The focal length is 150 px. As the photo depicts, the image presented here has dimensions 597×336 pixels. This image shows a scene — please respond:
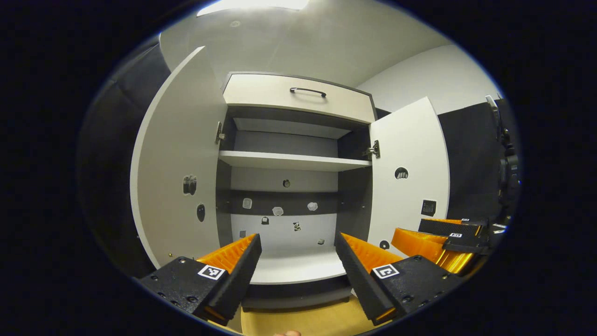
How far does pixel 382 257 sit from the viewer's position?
0.241ft

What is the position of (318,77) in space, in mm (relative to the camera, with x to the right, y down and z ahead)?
(254, -1290, 1484)

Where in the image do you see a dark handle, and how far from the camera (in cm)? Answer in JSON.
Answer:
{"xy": [308, 90], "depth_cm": 36.6}

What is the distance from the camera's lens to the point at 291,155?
0.38 m

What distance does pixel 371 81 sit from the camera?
1392mm

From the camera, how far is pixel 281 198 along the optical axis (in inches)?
23.85

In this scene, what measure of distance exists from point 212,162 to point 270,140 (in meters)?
0.34

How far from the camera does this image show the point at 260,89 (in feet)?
1.12

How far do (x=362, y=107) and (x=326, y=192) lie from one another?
42.9cm

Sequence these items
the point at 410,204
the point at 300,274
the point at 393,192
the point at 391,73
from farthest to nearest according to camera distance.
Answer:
the point at 391,73
the point at 300,274
the point at 393,192
the point at 410,204

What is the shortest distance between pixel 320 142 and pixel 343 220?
0.41 m

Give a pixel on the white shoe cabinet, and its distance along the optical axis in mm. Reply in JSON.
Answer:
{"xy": [299, 161], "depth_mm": 404}

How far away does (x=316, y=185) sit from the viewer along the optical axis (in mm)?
647

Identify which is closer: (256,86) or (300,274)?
(256,86)

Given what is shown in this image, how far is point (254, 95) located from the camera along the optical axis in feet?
1.10

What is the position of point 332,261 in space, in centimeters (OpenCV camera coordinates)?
(13.8, 41.8, 48.5)

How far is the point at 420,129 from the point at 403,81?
1.37m

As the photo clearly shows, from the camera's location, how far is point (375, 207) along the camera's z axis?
39.5cm

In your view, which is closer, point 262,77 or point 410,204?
point 410,204
